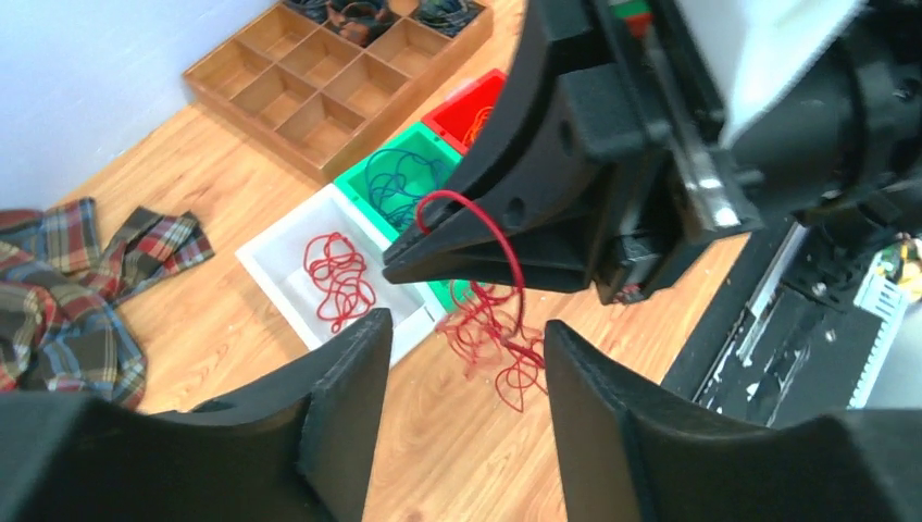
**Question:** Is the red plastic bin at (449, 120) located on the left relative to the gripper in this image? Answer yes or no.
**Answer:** Yes.

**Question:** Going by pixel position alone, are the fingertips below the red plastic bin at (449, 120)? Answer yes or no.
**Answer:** Yes.

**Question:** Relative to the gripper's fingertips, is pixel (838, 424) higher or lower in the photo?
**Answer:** Lower.

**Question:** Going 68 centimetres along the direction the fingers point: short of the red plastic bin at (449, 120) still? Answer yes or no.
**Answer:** No.

